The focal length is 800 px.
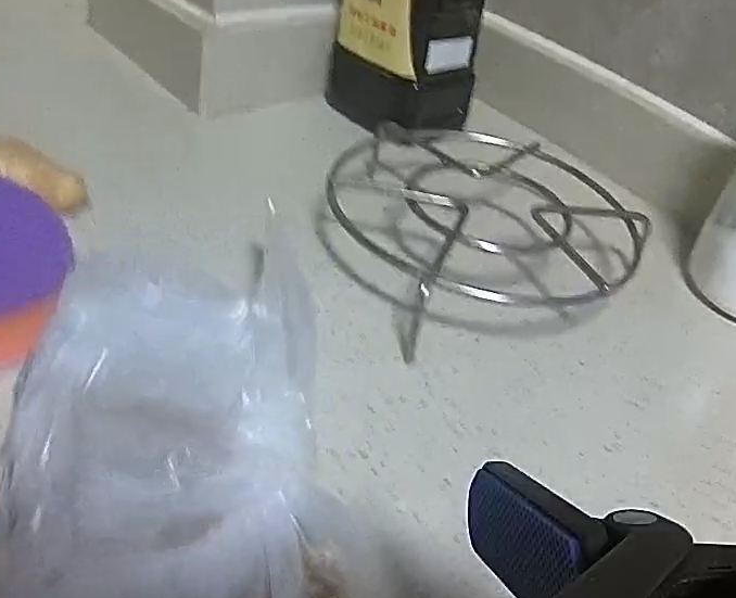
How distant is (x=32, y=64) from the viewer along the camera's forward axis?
0.51 m

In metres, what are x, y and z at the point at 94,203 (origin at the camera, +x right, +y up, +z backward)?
(-0.132, 0.047, -0.378)

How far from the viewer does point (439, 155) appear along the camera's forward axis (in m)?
0.46

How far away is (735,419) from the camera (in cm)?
32.6

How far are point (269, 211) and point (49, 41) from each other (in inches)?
11.07

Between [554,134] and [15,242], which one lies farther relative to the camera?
[554,134]

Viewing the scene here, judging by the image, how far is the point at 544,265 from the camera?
39.6cm

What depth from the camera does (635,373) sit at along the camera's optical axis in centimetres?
34.1

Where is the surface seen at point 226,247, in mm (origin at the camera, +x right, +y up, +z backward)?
(-64, 23, -366)

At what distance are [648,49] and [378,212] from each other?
0.20 meters

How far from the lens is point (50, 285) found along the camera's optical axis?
27.8 cm

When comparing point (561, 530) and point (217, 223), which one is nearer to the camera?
point (561, 530)

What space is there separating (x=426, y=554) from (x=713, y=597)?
0.17 m

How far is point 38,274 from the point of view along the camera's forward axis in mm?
280

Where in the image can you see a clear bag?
(175, 412)

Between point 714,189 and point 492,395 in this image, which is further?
point 714,189

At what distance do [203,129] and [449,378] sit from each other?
0.23 m

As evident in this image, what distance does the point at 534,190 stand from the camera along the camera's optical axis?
0.46m
